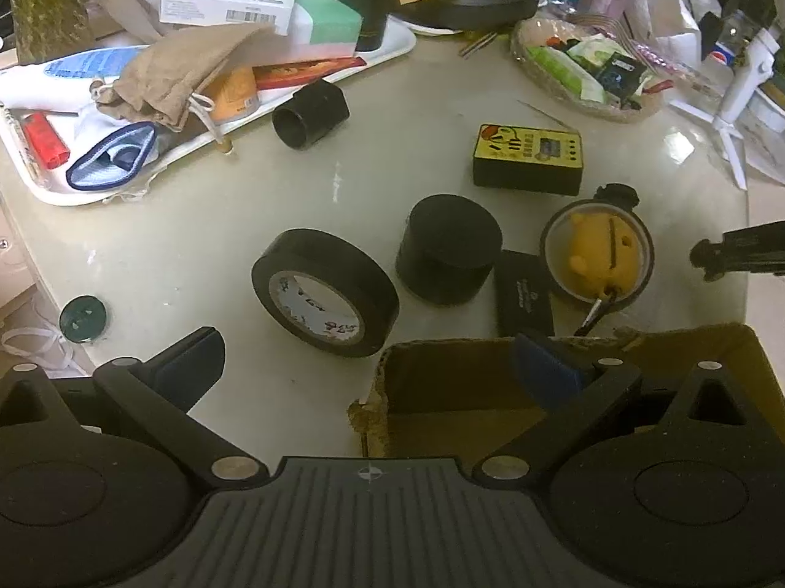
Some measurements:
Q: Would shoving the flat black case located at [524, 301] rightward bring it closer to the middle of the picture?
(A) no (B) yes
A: A
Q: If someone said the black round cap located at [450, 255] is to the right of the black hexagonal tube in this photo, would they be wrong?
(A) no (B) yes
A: A
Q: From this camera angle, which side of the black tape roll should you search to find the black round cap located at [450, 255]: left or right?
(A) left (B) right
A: B
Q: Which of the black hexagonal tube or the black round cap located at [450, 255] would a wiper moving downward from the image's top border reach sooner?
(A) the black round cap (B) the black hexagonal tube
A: B
